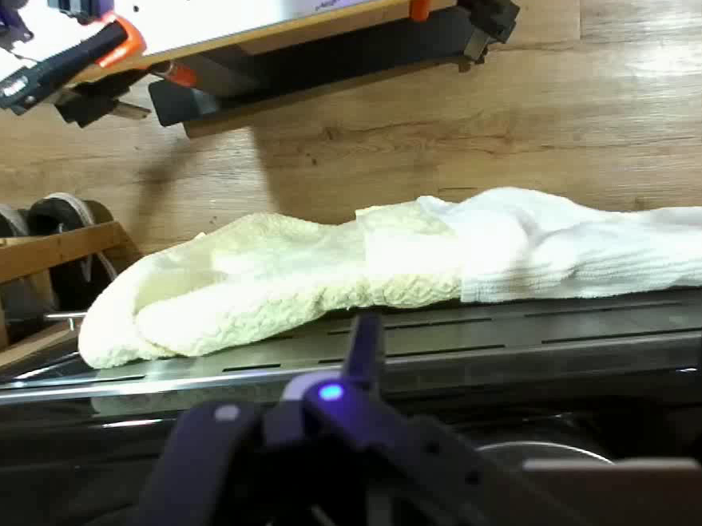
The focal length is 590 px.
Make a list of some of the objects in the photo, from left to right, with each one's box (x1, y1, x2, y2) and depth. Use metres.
1. black shoe: [27, 192, 117, 310]; 1.183 m
2. black clamp: [54, 69, 150, 128]; 0.510 m

